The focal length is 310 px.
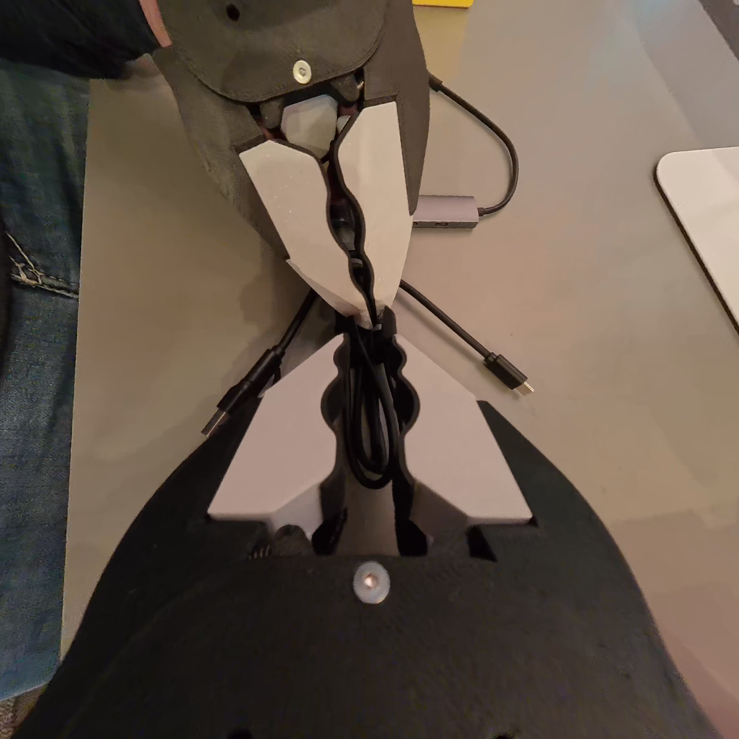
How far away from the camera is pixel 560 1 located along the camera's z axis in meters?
0.300

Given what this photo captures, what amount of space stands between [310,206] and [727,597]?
0.293m

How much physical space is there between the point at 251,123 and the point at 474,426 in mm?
130

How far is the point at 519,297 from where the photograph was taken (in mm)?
204

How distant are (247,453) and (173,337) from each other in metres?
0.126

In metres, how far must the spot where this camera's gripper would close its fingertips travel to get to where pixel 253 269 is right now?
0.090

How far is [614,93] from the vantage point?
0.272m

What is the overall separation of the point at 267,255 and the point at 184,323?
0.062 metres

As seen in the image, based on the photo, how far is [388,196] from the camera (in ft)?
0.437

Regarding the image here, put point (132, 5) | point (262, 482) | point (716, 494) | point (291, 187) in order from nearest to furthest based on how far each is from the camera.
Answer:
point (262, 482) < point (291, 187) < point (132, 5) < point (716, 494)

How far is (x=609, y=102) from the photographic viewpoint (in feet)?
0.880

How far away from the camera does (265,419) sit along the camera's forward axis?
86 millimetres

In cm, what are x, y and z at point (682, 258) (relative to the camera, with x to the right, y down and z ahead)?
(23.3, -8.3, 23.0)

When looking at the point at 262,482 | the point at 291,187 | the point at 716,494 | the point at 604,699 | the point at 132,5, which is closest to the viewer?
the point at 604,699

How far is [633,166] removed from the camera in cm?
25.0

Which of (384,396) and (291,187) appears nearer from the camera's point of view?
(291,187)

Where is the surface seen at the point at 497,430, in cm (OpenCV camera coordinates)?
(3.5, 1.6, 8.4)

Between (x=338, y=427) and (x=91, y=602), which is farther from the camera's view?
(x=338, y=427)

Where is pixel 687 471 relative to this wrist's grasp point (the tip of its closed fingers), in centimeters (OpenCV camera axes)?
(18.9, 7.6, 3.2)

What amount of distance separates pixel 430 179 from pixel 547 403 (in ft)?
0.565

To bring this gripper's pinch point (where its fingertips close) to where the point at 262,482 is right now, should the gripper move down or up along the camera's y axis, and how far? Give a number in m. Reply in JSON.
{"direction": "down", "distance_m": 0.040}

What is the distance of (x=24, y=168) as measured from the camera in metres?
0.208

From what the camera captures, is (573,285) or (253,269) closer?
(253,269)

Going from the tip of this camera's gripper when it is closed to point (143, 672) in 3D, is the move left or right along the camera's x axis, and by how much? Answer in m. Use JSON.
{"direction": "left", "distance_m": 0.030}

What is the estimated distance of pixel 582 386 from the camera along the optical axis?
19.2cm

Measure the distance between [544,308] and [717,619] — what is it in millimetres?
190

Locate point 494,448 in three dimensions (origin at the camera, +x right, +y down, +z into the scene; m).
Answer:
(0.032, 0.020, 0.079)
